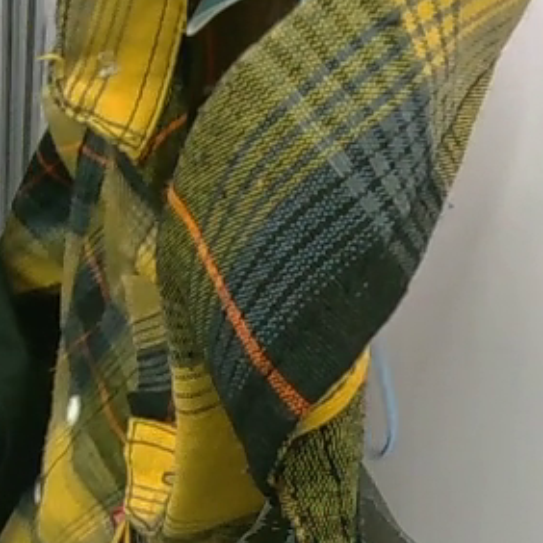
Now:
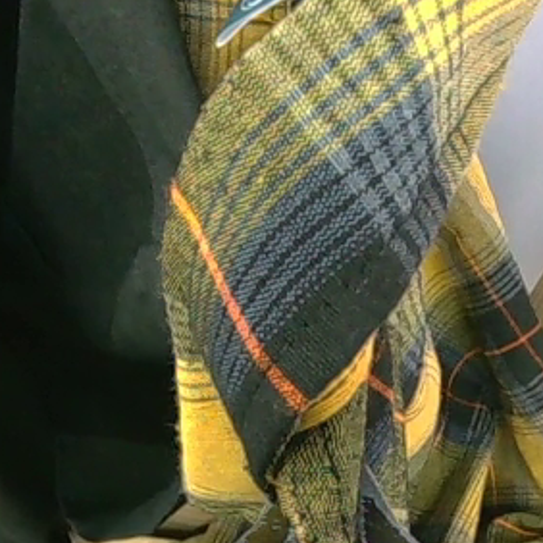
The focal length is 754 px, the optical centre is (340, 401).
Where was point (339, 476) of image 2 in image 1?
moved
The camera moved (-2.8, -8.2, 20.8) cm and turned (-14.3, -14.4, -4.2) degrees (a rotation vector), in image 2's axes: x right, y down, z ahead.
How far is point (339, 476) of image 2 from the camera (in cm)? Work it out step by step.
Same point in image 1: it moved, so can't triangulate
Depth ≈ 10.5 cm
